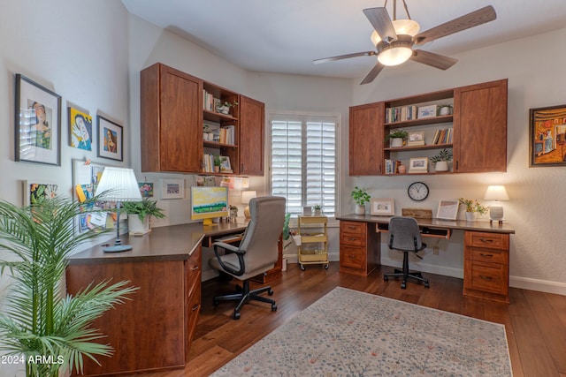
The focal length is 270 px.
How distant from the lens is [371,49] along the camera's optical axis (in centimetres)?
356

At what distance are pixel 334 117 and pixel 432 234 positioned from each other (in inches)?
90.9

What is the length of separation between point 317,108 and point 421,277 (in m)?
2.95

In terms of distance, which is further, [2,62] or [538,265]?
[538,265]

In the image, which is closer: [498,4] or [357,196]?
[498,4]

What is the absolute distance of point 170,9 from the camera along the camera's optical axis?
2729mm

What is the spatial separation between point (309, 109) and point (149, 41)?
94.6 inches

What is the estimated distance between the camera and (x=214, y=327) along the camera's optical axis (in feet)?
7.89

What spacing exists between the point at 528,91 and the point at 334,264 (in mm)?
3398

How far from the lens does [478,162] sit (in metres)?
3.26

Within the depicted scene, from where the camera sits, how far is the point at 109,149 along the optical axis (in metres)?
2.42

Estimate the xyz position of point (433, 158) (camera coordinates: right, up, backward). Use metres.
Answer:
(2.14, 0.43, -3.76)

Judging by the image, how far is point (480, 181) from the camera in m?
3.52

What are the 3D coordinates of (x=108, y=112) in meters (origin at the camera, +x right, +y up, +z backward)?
(-1.60, 0.70, -2.43)

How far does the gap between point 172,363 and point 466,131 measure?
154 inches

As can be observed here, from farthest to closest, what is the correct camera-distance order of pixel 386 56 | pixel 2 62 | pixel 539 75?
pixel 539 75 → pixel 386 56 → pixel 2 62

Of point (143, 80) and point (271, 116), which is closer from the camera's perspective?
point (143, 80)

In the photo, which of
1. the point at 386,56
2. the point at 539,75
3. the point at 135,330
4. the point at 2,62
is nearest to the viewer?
the point at 2,62

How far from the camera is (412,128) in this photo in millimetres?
3979

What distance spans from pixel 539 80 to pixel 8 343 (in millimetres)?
5077

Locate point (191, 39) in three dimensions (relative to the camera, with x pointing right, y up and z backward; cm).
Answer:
(-115, 187, -333)

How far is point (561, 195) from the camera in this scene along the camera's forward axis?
122 inches

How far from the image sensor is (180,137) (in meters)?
2.86
